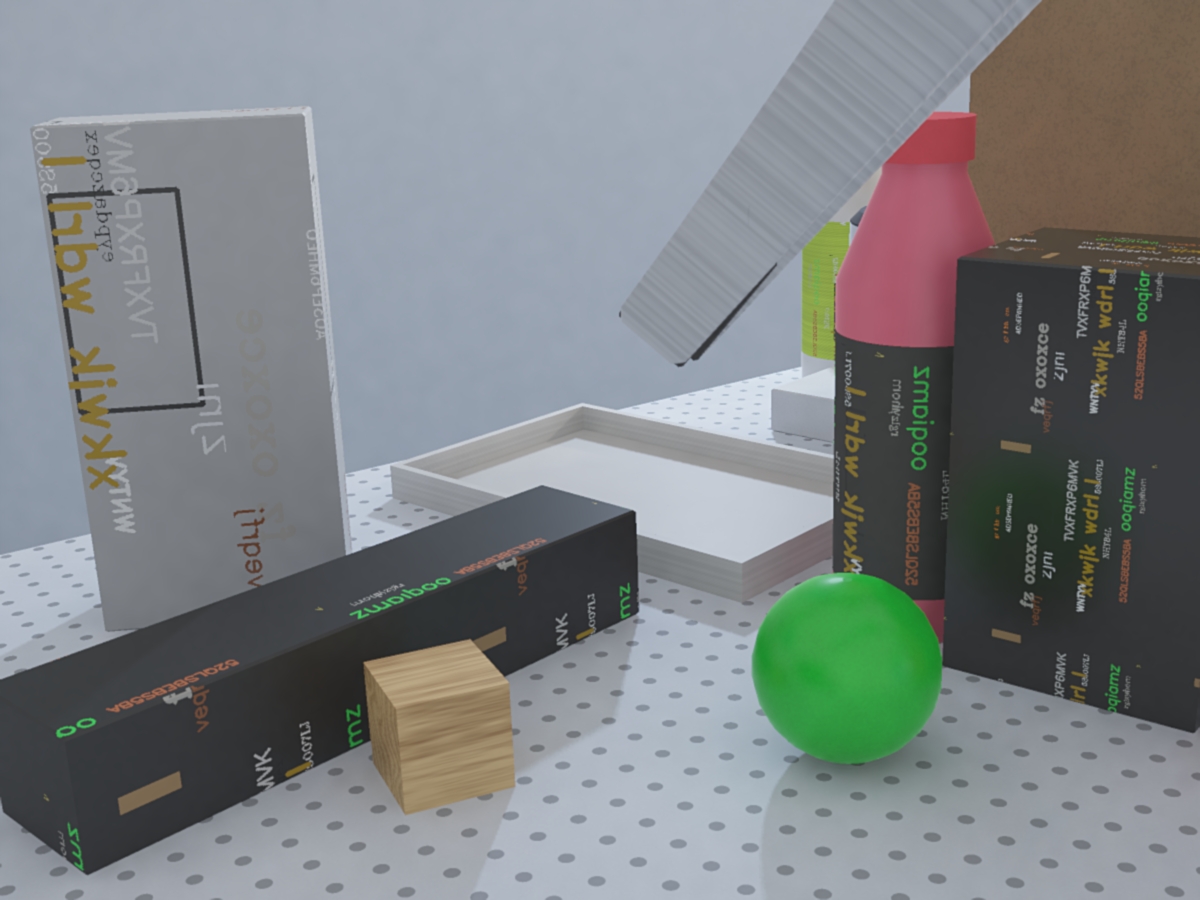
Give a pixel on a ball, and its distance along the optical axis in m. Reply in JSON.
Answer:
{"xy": [847, 668], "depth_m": 0.367}

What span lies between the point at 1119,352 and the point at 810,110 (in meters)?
0.19

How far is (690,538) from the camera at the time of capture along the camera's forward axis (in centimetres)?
55.3

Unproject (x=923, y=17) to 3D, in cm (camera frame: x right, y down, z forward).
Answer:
(5.0, -6.7, 22.5)

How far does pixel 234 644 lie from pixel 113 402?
12.3 cm

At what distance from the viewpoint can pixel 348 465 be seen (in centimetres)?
295.6

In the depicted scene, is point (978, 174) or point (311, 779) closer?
point (311, 779)

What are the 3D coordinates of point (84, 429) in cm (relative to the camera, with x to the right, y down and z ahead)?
(-16.9, -0.7, 47.4)

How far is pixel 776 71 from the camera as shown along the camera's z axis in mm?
2770

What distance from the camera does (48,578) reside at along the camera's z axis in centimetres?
54.6

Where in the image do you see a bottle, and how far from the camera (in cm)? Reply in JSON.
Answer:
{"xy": [902, 363], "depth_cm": 43.8}

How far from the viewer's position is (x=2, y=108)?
271.6 centimetres

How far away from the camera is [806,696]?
0.37 metres

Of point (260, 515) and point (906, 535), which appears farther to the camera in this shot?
point (260, 515)

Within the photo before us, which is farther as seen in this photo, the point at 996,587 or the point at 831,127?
the point at 996,587

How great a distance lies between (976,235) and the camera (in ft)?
1.43

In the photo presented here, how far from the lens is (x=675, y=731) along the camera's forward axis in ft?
1.36

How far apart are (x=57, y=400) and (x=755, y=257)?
2865 millimetres

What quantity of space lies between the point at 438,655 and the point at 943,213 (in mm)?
198
